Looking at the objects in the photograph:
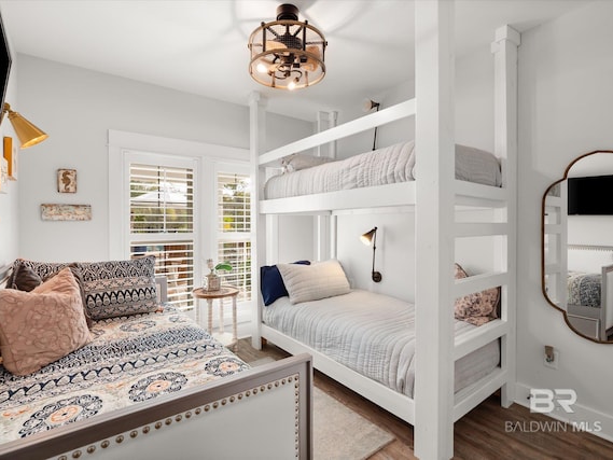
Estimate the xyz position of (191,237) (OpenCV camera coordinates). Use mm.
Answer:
(-1182, 78, 3261)

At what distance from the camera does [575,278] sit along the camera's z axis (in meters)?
2.02

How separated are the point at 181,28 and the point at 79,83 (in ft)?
3.88

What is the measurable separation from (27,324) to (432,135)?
2082 mm

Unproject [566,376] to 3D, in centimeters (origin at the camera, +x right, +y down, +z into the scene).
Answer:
(159, 90, 206)

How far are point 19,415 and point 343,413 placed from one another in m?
1.65

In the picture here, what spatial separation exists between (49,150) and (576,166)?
372 centimetres

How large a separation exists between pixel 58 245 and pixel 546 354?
362 cm

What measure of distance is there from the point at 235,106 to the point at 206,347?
2691 millimetres

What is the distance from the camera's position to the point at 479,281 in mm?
1914

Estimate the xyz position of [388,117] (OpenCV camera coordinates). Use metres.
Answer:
(0.46, -0.63, 1.83)

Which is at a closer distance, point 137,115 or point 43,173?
point 43,173

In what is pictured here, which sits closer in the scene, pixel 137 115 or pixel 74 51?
pixel 74 51

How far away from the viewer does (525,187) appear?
223 cm

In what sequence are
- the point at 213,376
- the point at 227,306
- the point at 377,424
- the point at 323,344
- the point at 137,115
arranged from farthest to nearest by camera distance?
the point at 227,306 → the point at 137,115 → the point at 323,344 → the point at 377,424 → the point at 213,376

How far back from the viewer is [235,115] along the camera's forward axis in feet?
11.5

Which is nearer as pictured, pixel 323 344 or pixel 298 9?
pixel 298 9

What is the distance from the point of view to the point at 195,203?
10.8ft

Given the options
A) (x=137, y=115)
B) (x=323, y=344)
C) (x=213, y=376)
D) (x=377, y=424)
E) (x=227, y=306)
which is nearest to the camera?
(x=213, y=376)

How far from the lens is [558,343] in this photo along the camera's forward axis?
210 cm

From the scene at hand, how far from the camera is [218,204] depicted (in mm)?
3450

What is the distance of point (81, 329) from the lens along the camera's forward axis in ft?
5.31

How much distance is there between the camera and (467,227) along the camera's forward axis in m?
1.81
